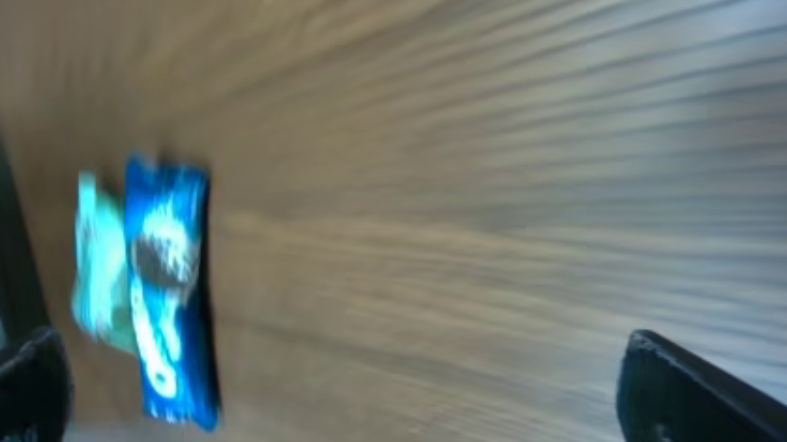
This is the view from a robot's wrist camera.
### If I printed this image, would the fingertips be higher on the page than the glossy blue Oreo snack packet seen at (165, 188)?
no

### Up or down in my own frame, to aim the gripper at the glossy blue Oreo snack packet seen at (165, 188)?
down

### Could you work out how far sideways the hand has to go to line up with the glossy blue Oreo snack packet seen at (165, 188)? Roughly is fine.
left by 11 centimetres

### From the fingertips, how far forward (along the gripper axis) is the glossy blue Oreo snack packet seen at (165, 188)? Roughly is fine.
26 centimetres

